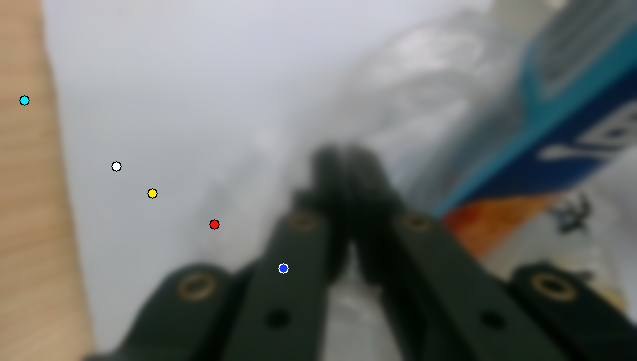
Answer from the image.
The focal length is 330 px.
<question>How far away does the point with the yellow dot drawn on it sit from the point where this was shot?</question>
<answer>8.1 inches.</answer>
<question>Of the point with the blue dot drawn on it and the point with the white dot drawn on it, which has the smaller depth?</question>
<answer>The point with the blue dot drawn on it.</answer>
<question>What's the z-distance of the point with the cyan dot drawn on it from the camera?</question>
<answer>9.3 inches.</answer>
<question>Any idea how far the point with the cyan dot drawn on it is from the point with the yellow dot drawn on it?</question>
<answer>5.2 inches.</answer>
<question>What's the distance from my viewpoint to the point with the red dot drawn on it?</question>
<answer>8.0 inches.</answer>
